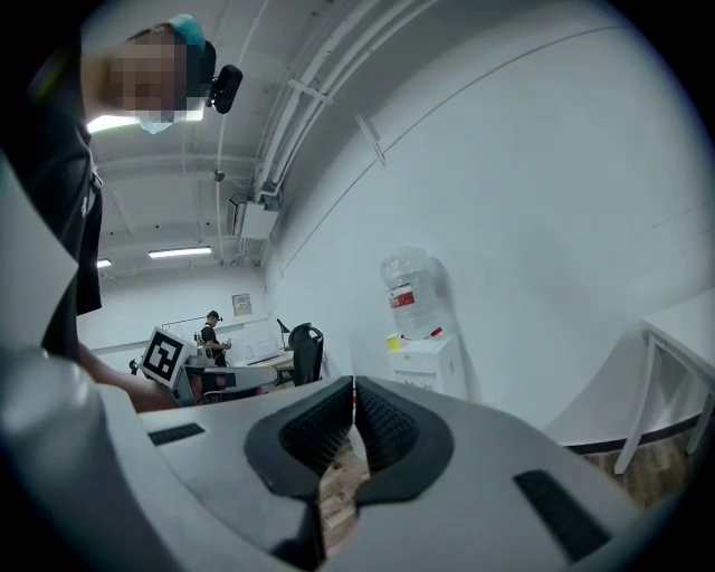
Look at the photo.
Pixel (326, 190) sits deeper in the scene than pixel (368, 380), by 5 feet.
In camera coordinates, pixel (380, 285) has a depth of 4 feet.
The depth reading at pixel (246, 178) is 6 feet.
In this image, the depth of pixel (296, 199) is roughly 7 feet.
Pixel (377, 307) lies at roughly 4 feet from the camera.
